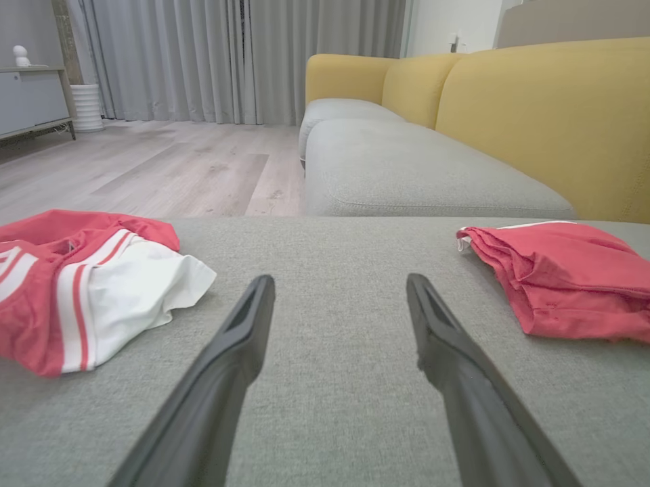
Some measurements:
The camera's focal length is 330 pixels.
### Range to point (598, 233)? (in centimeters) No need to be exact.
30 centimeters

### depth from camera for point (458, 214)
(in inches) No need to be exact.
25 inches

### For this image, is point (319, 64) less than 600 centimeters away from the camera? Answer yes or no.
yes

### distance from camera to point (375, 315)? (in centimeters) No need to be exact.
25 centimeters

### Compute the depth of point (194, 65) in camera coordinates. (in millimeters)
3343 millimeters

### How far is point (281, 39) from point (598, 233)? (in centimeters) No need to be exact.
365 centimeters

